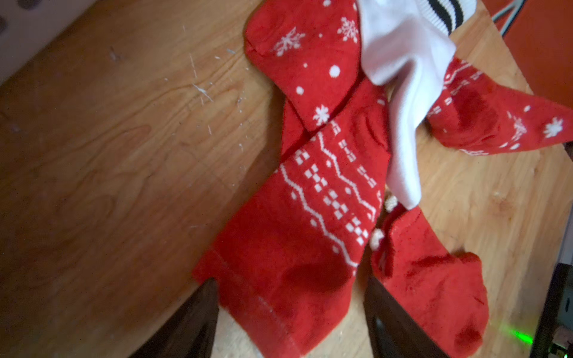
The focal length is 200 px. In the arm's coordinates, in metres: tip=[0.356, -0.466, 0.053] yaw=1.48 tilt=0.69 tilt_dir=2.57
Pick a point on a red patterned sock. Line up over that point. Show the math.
Red patterned sock: at (281, 260)
Spot straight below the gripper: (283, 279)
Offset right in the image ≈ -0.001 m
Offset up in the image ≈ 0.009 m
Image right, in the arm's axes = (cos(yaw), sin(yaw)) = (cos(1.48), sin(1.48)) = (0.091, 0.996)
Image up, in the arm's axes = (-sin(yaw), cos(yaw)) = (-0.996, 0.091)
Move = offset right × image right + offset up × image up = -0.001 × (0.091, 0.996) + 0.009 × (-0.996, 0.091) = (-0.009, 0.000) m
New position = tip + move = (0.356, -0.466) + (-0.009, 0.000) = (0.347, -0.466) m
Distance to move = √((-0.009)² + 0.000²) = 0.009 m
Lined up to begin with (within 0.02 m)? 0.009 < 0.02, so yes
